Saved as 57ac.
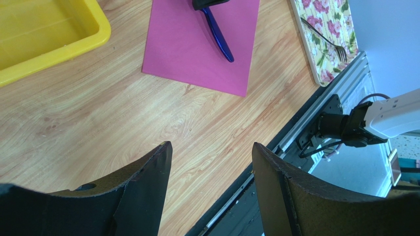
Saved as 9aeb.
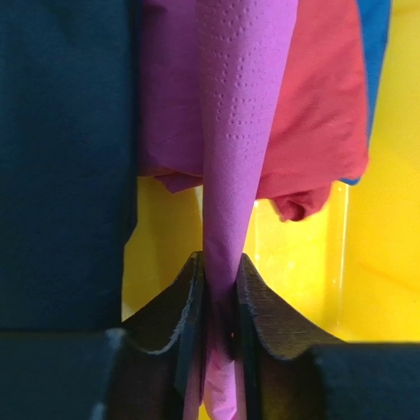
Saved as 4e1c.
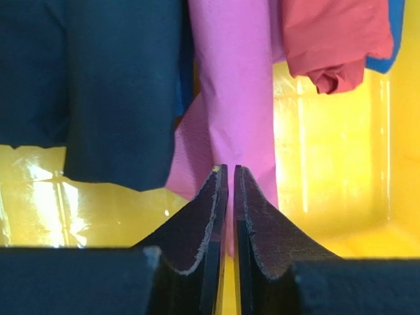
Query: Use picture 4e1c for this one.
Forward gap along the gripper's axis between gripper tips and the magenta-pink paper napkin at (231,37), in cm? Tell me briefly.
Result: The magenta-pink paper napkin at (231,37): 4.9 cm.
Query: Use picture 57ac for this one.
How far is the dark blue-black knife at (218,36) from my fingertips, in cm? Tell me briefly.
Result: Roughly 27.2 cm.
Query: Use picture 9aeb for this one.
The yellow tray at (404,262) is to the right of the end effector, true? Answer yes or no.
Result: yes
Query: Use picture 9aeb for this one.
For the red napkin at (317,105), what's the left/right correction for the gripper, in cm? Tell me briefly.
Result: Should be 3.3 cm right.
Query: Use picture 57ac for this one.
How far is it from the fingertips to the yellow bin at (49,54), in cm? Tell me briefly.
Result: Roughly 18.8 cm.
